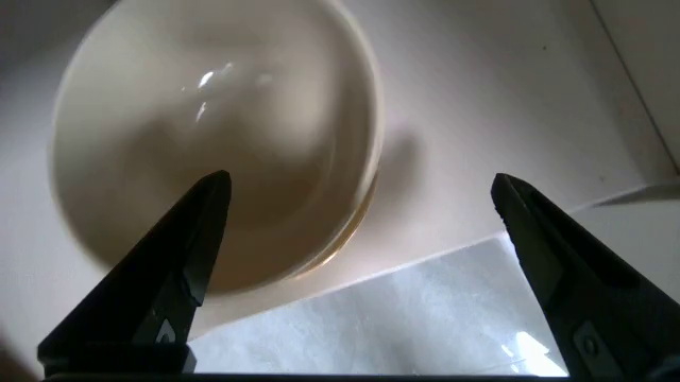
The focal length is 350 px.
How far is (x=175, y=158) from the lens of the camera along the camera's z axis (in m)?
0.194

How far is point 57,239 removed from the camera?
248mm

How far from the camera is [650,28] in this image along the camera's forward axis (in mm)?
167

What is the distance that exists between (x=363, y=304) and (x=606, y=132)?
511 mm

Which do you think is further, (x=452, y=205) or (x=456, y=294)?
(x=456, y=294)

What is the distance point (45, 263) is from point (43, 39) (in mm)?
159

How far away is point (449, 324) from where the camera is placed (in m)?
0.601

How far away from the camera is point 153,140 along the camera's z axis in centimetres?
18.8

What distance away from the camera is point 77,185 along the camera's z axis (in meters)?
0.163

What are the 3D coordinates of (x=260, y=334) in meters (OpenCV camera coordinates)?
(-0.149, 0.278, 0.663)

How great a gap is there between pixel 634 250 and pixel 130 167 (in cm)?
31.8

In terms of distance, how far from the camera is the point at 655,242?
0.697 feet

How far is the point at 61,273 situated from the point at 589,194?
349 millimetres

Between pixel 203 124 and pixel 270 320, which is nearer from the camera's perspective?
pixel 203 124

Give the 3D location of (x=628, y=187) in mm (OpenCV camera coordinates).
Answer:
(162, -1, 194)

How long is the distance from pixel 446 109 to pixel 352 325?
522 millimetres

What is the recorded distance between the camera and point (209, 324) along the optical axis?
0.219 metres

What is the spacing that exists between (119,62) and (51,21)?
0.133m

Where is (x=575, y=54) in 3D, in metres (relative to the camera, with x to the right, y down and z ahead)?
(0.132, -0.075, 0.194)

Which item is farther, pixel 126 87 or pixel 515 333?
pixel 515 333

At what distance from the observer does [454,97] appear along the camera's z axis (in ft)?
0.666
